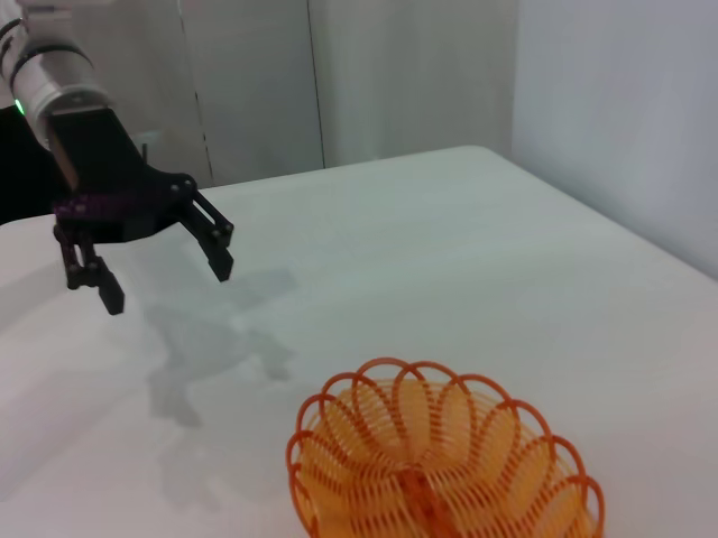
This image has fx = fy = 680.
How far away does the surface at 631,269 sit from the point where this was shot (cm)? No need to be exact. About 61 cm from the camera.
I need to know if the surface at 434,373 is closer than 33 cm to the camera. no
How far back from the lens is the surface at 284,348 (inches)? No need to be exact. I'd estimate 21 in.
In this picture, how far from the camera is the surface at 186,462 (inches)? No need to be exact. It's 17 in away.
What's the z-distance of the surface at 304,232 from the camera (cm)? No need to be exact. Depth: 70 cm.
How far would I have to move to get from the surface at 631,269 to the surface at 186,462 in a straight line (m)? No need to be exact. About 0.42 m.
